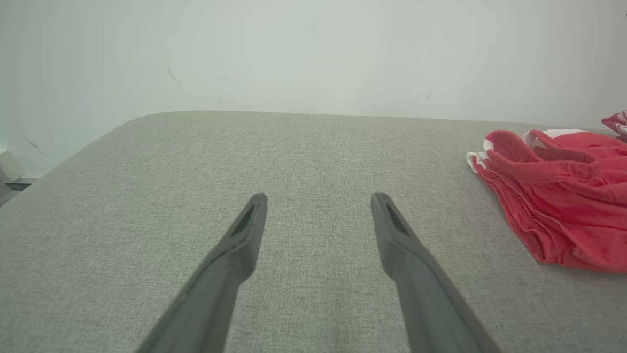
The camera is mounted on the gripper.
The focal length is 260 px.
<question>Kindly provide the distance between the spot at pixel x=547, y=195 and the garment located at x=572, y=203. Answer in centimetres. Just the number.</question>
<answer>1.9</answer>
<question>Find the distance between the spot at pixel x=248, y=46 and the spot at pixel x=260, y=48. Answer in centimetres. Just the number.</question>
<answer>2.6</answer>
<question>Tell me the distance from the viewpoint to the garment located at x=572, y=203. Answer in centimetres. Just the number.</question>
<answer>19.3</answer>
<question>Kindly provide the distance between the spot at pixel x=285, y=235 and the spot at pixel x=309, y=85. Answer in centimetres. Just the number.</question>
<answer>47.9</answer>
<question>Compared with the spot at pixel x=547, y=195, is the spot at pixel x=366, y=104 farther from the camera? True or false?</question>
<answer>True.</answer>
<question>The spot at pixel x=309, y=85: less than 100 centimetres from camera? True or false?</question>
<answer>True.</answer>
<question>Compute the depth of the spot at pixel x=248, y=46 in camera coordinates. Answer in centimetres. Just the number.</question>
<answer>57.9</answer>
<question>Distance between the spot at pixel x=176, y=37 and the spot at pixel x=366, y=104 please
Answer in centimetres. Just the number.</question>
<answer>45.0</answer>
